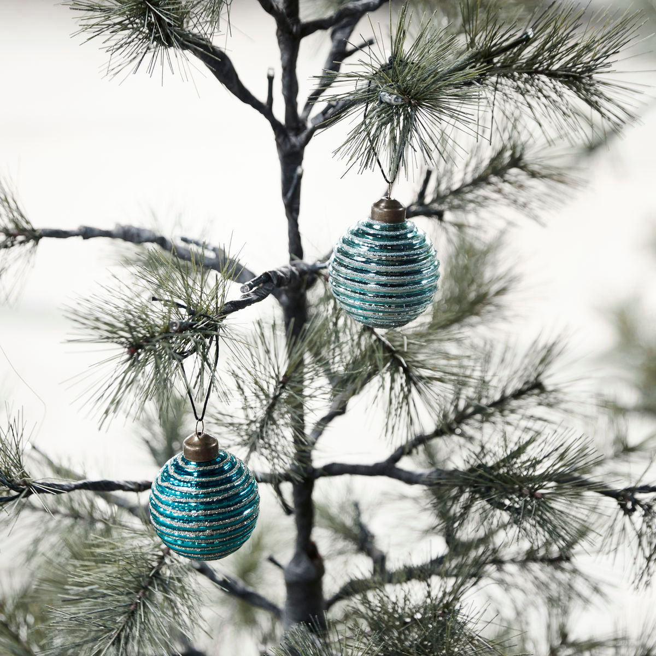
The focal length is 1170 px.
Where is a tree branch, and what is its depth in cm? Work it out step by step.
Pixel: (141, 239)
Edge pixels: (0, 230), (253, 274)
Apparent span = sqrt((253 - 0)^2 + (274 - 230)^2) = 257 px
Real span: about 15.4 cm
Distance from the camera = focal length * real span / apparent span = 1170 * 15.4 / 257 = 70.1 cm
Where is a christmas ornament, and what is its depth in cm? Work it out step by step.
Pixel: (384, 269)
Edge pixels: (379, 327), (390, 198)
Apparent span = sqrt((390 - 379)^2 + (327 - 198)^2) = 129 px
Real span: about 6.7 cm
Distance from the camera = focal length * real span / apparent span = 1170 * 6.7 / 129 = 60.8 cm
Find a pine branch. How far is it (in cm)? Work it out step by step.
Pixel: (434, 571)
Edge pixels: (326, 601), (570, 555)
Apparent span = sqrt((570 - 326)^2 + (601 - 555)^2) = 248 px
Real span: about 16.0 cm
Distance from the camera = focal length * real span / apparent span = 1170 * 16.0 / 248 = 75.5 cm
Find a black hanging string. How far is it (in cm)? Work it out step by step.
Pixel: (209, 386)
Edge pixels: (197, 433), (212, 335)
Apparent span = sqrt((212 - 197)^2 + (433 - 335)^2) = 99 px
Real span: about 4.8 cm
Distance from the camera = focal length * real span / apparent span = 1170 * 4.8 / 99 = 56.7 cm
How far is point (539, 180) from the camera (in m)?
0.784
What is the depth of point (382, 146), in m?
0.583
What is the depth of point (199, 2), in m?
0.620
